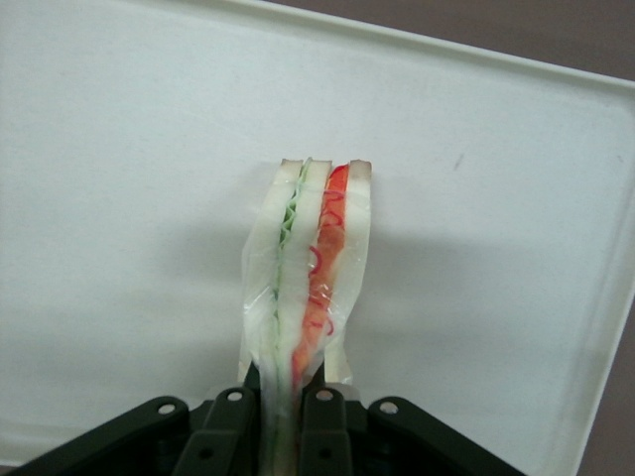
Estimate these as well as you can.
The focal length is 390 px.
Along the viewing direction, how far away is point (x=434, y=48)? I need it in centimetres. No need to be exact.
20 cm

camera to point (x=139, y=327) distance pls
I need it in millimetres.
216 mm

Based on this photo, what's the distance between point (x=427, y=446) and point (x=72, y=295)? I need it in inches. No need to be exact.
8 in

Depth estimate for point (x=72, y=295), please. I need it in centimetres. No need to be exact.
21 cm

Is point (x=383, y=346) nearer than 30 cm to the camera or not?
yes

